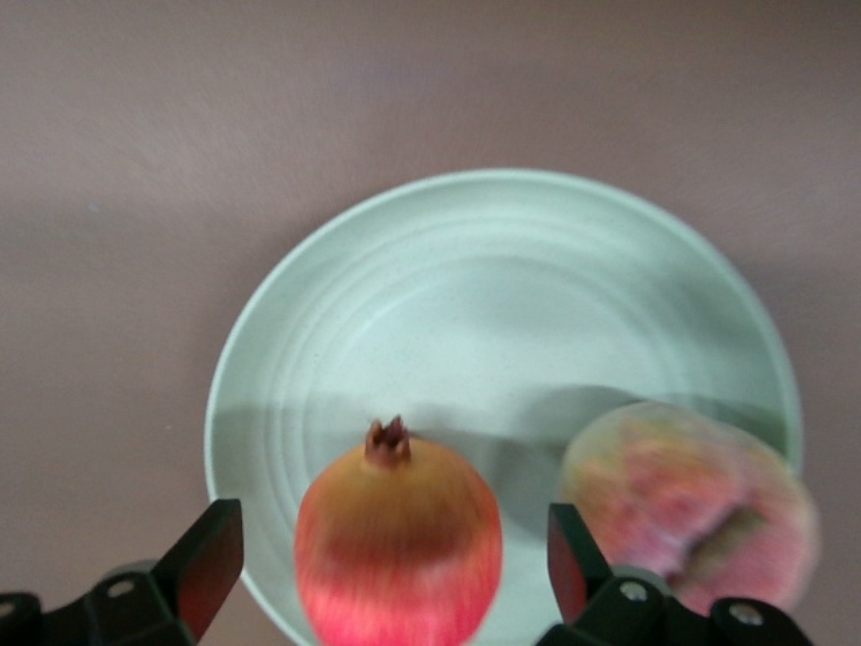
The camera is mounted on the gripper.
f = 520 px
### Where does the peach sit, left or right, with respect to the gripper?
Right!

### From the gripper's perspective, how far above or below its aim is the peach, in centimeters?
It's 0.7 centimeters up.

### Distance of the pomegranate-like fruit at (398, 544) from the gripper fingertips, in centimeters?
1.0 centimeters from the fingertips.

